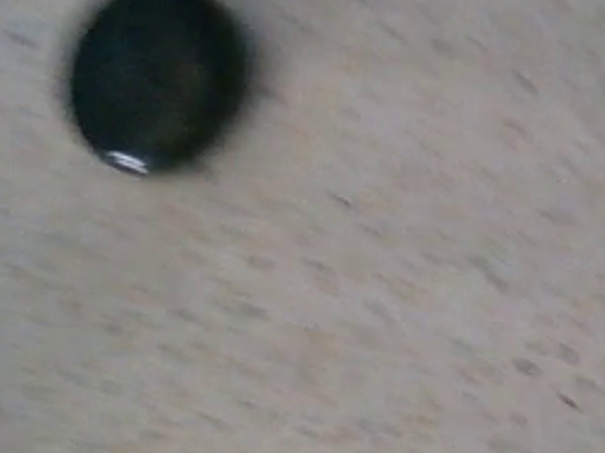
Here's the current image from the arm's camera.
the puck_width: 4.7 cm.
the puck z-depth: 22.6 cm.
